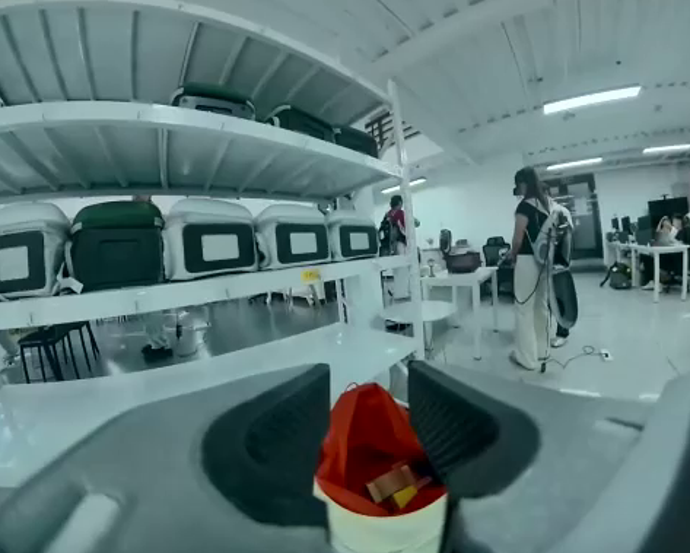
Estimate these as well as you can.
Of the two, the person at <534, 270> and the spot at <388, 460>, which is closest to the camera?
spot at <388, 460>

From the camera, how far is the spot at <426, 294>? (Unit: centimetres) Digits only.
223.0

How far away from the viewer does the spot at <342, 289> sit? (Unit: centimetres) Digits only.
151.3

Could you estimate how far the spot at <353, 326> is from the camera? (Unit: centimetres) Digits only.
138.8

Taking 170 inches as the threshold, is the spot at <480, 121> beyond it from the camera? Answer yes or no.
No

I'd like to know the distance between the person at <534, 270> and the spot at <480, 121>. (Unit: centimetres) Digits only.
277.7

